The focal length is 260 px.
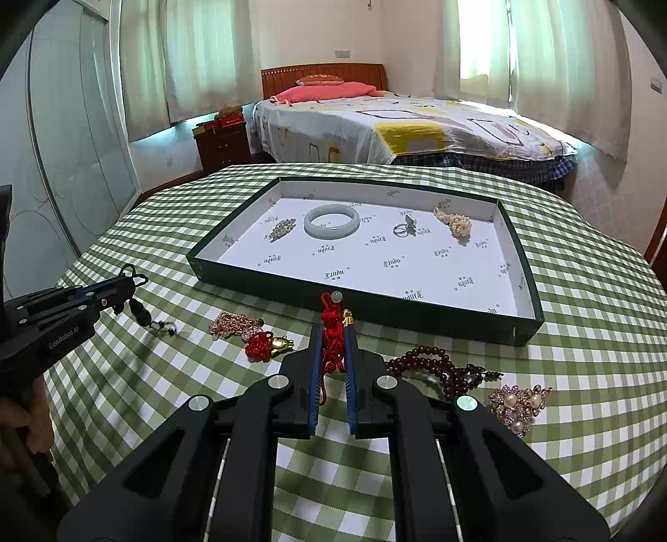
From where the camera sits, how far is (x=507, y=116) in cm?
114.3

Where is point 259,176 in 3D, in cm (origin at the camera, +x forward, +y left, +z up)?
(49.1, 15.1, 19.1)

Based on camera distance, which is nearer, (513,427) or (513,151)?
(513,427)

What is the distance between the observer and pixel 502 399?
125 mm

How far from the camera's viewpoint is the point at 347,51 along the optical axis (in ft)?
6.621

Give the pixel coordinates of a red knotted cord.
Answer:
(332, 340)

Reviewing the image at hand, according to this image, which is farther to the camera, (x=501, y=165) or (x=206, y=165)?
(x=206, y=165)

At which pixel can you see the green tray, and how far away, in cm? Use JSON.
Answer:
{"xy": [417, 311], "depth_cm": 17.4}

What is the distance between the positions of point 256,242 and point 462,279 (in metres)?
0.236

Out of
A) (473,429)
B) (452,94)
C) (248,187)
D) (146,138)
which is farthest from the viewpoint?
(146,138)

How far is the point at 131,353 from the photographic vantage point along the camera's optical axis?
18.4 centimetres

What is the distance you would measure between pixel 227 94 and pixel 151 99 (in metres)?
0.731

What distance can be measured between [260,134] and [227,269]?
200.4 cm

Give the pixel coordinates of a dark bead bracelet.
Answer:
(438, 369)

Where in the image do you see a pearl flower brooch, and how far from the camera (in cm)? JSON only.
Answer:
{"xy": [517, 405], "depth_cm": 11.7}

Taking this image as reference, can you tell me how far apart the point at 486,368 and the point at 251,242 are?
0.280m

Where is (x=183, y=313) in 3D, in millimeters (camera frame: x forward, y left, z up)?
(223, 150, -45)

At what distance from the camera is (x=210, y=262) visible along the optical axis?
0.221 m

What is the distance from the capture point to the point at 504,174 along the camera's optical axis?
2.533 ft

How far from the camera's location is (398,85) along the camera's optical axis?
7.107ft

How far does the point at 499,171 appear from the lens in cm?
74.8
